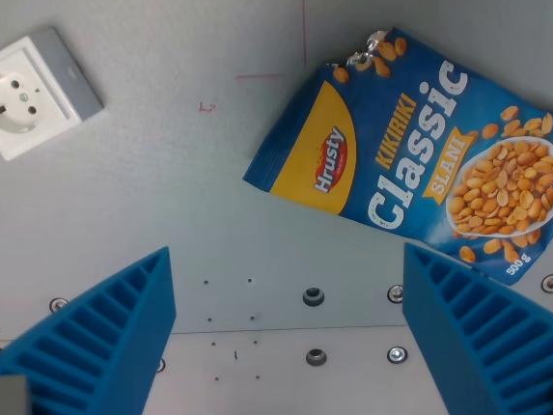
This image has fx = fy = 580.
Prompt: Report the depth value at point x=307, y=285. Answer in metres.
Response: Depth: 0.481 m.

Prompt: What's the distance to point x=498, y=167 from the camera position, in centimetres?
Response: Close to 41.1 cm.

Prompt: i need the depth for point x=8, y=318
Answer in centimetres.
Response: Point x=8, y=318 sits about 49.4 cm away.

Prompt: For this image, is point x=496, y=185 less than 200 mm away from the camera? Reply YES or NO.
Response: NO

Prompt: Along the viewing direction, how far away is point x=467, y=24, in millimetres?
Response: Its depth is about 405 mm.

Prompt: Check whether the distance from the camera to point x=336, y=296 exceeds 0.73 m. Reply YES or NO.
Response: NO

